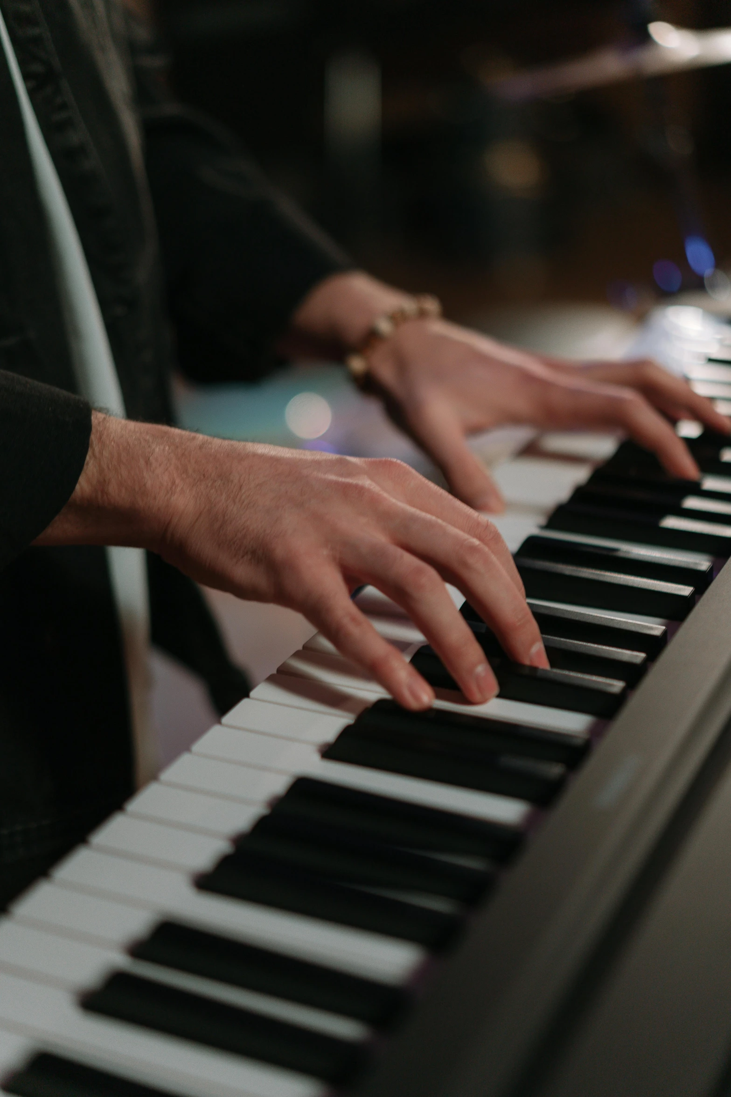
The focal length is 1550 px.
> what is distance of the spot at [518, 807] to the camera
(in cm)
52.1 cm
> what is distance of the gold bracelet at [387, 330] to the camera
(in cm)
81.2 cm
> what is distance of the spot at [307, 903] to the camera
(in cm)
49.2 cm
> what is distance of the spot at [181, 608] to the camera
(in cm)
85.1 cm
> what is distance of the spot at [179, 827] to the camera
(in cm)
52.1 cm
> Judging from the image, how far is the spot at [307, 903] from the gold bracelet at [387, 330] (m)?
0.394 m
